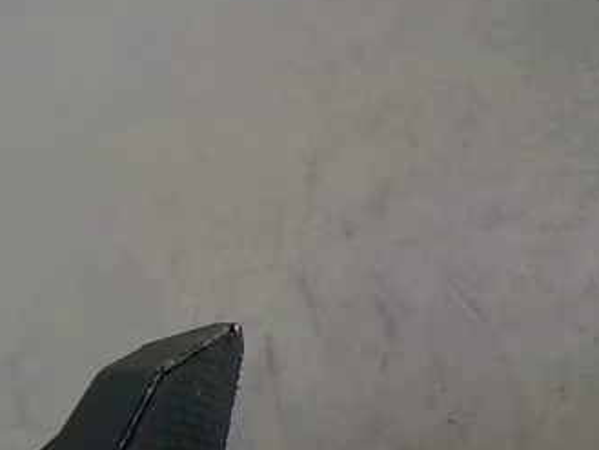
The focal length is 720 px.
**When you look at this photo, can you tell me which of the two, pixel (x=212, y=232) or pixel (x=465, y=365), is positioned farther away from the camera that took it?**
pixel (x=212, y=232)

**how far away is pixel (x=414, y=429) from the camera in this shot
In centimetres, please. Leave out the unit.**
10.8

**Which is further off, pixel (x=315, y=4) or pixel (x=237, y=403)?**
pixel (x=315, y=4)

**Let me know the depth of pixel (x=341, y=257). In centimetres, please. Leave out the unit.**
13.7

